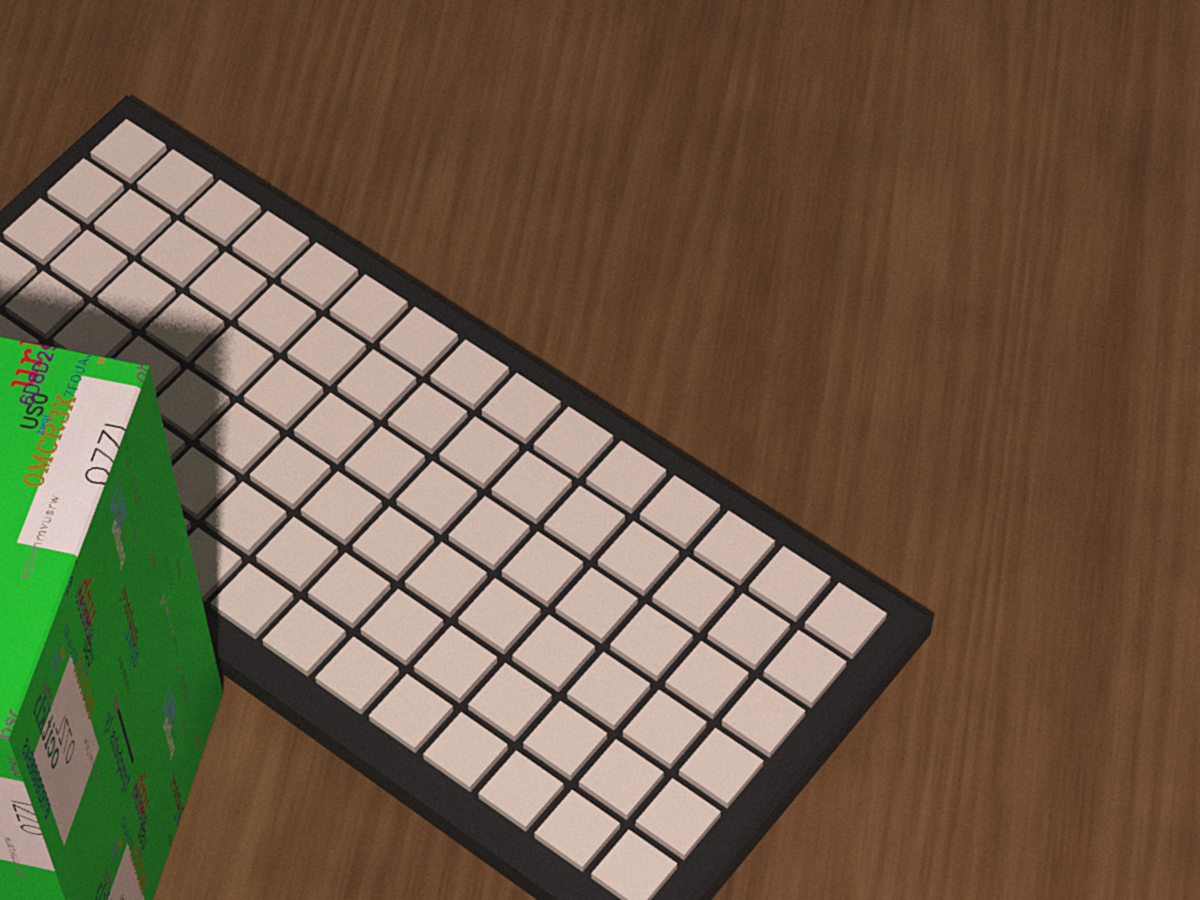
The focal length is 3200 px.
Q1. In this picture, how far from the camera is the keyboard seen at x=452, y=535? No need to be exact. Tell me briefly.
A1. The depth is 35 inches.

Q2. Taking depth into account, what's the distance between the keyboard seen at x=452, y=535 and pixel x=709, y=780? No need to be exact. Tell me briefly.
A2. About 4 inches.

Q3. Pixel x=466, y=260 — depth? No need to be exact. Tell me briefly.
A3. 38 inches.

